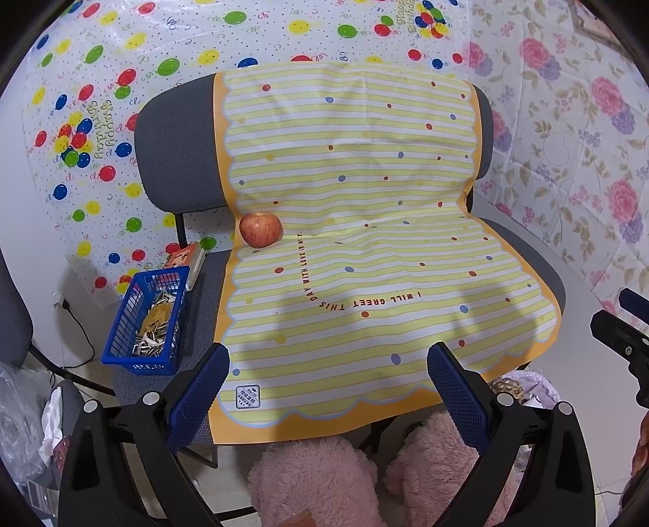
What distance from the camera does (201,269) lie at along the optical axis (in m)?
0.431

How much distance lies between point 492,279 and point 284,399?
38.5 centimetres

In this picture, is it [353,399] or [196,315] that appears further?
[196,315]

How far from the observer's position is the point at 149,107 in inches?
12.40

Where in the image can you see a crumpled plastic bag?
(24, 422)

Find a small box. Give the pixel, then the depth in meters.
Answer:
[185,258], 0.410 meters

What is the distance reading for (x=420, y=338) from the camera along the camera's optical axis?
29.9 cm

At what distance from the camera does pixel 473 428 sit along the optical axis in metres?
0.061

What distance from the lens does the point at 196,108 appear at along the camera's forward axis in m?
0.339

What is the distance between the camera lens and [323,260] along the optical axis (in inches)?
16.43

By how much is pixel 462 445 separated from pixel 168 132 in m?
0.663

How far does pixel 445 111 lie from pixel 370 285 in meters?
0.430

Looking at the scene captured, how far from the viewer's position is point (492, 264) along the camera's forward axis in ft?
1.327

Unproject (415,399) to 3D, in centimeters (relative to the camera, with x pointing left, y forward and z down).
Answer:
(-10.7, 26.1, 14.8)

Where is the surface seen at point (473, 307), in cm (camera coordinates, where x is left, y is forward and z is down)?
(-22.3, 33.1, 4.6)

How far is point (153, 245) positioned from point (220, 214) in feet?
0.716

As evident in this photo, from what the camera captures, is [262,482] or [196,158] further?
[196,158]

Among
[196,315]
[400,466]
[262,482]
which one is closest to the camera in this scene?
[262,482]

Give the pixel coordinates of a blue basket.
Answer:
(148, 322)

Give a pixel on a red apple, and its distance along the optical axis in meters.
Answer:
[261, 229], 0.447 meters

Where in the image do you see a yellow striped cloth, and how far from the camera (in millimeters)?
(357, 260), 414 millimeters

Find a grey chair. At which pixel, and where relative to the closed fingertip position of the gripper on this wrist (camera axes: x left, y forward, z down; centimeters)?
[175, 162], offset (28.8, 24.6, -25.1)

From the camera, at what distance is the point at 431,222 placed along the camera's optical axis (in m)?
0.526
